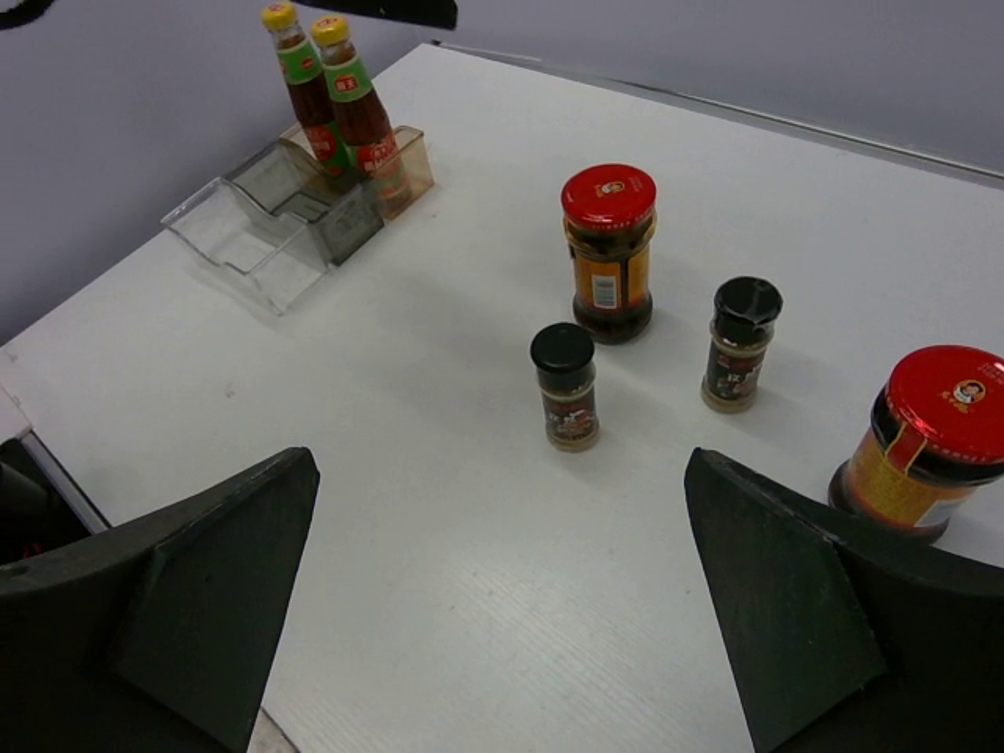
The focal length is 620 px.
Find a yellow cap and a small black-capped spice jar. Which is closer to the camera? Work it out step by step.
Yellow cap: pixel (330, 30), depth ~ 52.8 cm
Small black-capped spice jar: pixel (562, 349), depth ~ 38.8 cm
Comparison: 38.8 < 52.8
Closer to the camera: small black-capped spice jar
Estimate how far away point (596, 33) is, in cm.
75.7
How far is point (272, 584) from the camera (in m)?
0.123
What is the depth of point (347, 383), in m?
0.535
